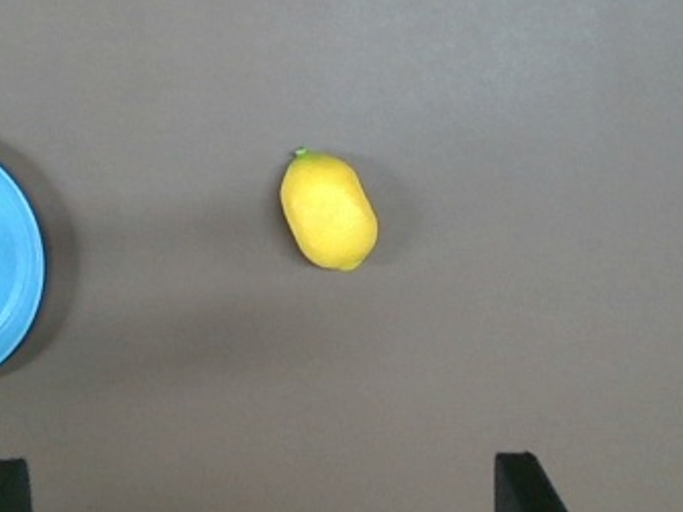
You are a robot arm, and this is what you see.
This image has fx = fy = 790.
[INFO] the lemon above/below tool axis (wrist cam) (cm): up 0.5
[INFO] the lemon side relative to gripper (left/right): right
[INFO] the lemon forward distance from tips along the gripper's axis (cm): 37.1
